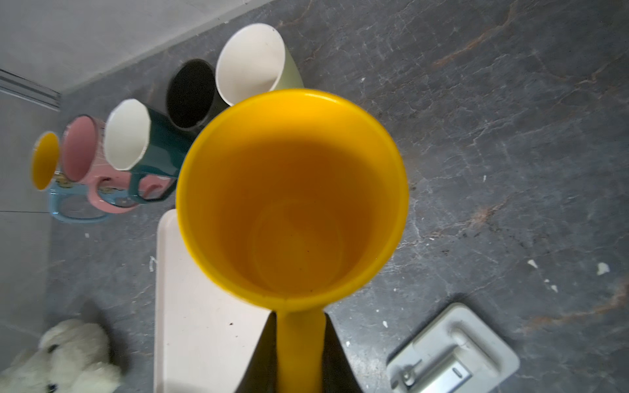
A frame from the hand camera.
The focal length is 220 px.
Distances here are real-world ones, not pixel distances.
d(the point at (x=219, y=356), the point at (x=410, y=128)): 389mm
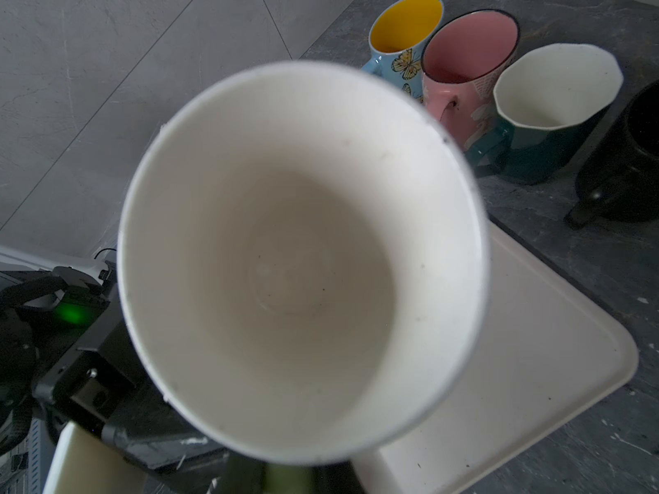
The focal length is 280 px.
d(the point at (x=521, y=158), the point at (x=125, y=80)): 638mm
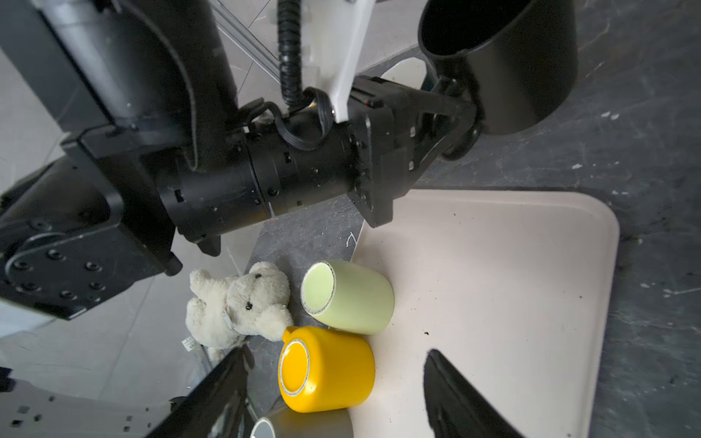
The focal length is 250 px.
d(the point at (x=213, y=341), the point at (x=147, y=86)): 504mm
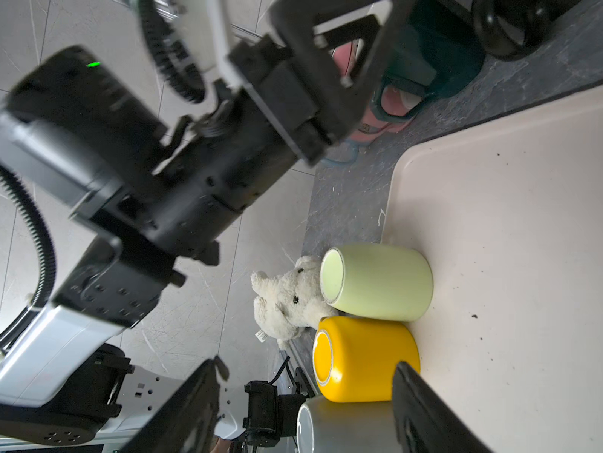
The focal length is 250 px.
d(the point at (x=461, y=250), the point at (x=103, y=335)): 325mm
